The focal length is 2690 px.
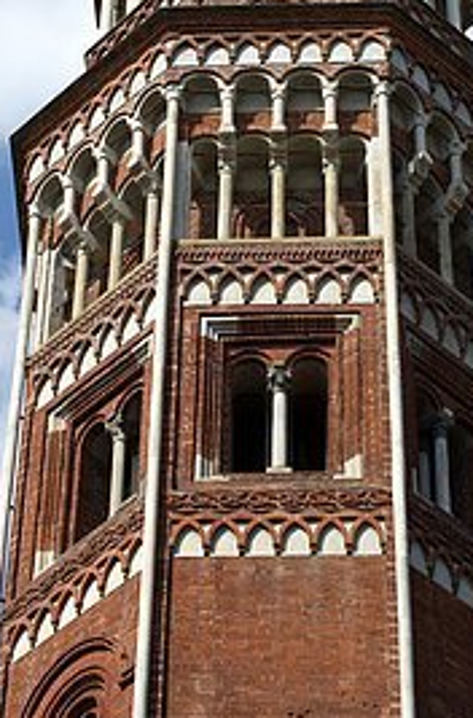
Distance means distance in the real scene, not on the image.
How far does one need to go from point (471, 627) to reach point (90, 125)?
8.72m

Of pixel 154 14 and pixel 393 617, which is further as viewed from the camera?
pixel 154 14

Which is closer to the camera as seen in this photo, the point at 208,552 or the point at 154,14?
the point at 208,552

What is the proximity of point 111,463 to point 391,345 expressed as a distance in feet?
10.9

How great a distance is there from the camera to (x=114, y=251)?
99.5 ft

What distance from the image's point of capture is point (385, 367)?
90.7 ft

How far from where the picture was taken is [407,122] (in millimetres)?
30985

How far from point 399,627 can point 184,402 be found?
3.65 metres

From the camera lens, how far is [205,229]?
29738 millimetres

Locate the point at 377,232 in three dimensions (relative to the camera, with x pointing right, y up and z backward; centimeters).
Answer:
(153, 137, -2920)

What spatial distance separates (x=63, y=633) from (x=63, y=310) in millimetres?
5285

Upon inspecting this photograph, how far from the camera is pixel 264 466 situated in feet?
91.5

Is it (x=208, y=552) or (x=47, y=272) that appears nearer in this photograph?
(x=208, y=552)

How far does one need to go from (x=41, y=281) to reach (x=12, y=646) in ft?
17.8

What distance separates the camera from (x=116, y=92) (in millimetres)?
31867

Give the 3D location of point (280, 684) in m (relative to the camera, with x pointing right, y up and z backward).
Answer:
(0.41, -3.00, -25.01)

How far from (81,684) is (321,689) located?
102 inches

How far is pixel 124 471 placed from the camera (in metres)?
28.2

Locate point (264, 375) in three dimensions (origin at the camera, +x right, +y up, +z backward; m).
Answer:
(0.30, -0.17, -28.23)

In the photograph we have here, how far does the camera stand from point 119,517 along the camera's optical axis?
27.1 meters

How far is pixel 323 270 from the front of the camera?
94.5 feet
